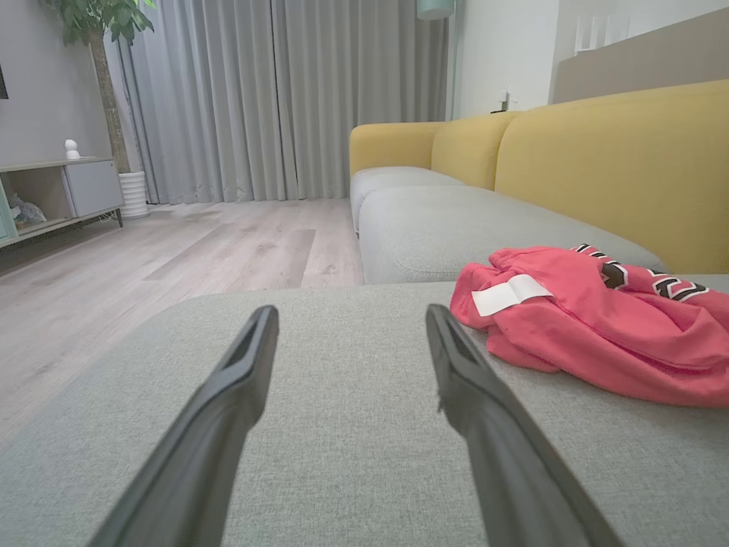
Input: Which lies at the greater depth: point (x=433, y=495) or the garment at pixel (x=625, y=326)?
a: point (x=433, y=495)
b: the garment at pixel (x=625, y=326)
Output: b
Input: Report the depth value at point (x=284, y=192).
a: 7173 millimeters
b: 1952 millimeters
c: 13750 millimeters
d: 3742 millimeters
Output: d
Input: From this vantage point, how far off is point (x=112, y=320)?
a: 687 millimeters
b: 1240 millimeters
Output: b
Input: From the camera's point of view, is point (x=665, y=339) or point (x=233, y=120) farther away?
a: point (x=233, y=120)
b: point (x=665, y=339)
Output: a
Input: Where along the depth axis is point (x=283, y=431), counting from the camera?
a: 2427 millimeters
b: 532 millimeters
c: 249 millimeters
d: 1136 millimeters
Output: c
